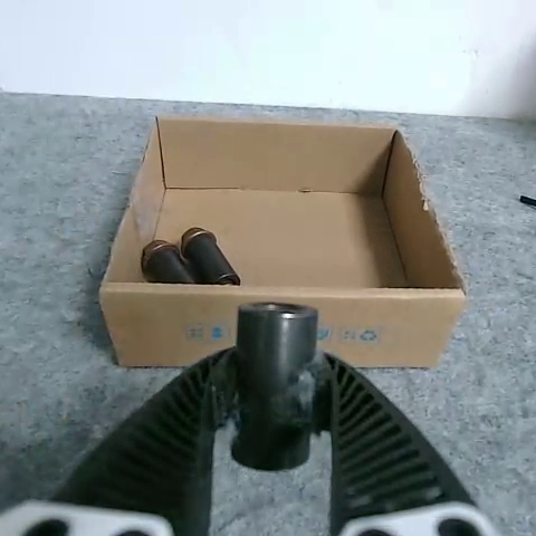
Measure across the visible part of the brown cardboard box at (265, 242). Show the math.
Real size ≈ 15.3 cm
Opposite edges: (115, 242), (445, 243)
Apparent size = √((445 − 115)² + (243 − 242)²) = 330 px
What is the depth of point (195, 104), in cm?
42.8
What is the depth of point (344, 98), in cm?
44.0
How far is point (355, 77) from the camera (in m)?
0.428
